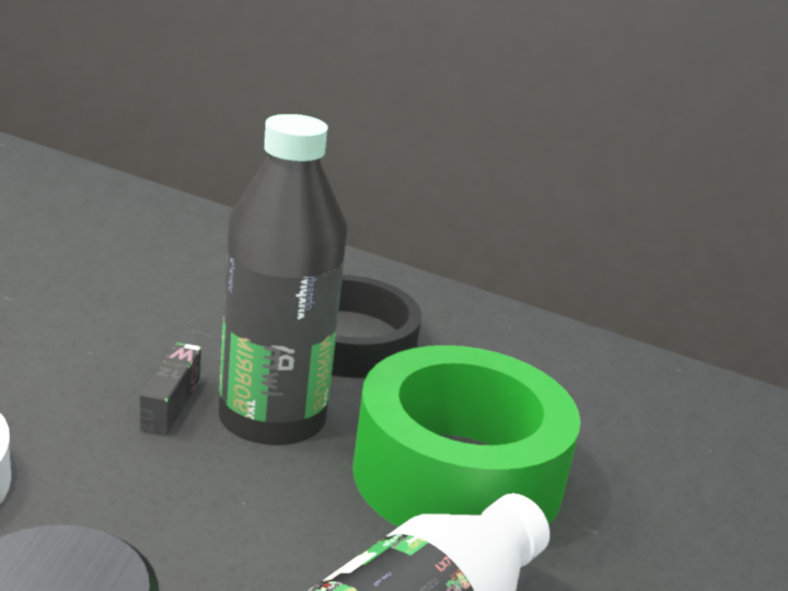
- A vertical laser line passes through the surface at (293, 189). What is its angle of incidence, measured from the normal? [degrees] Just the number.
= 63
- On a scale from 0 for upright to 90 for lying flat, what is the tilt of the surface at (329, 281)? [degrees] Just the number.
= 0
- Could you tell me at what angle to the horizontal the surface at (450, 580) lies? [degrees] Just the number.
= 28
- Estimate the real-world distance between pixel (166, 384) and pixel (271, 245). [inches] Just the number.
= 4.3
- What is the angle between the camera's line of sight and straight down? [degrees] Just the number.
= 63
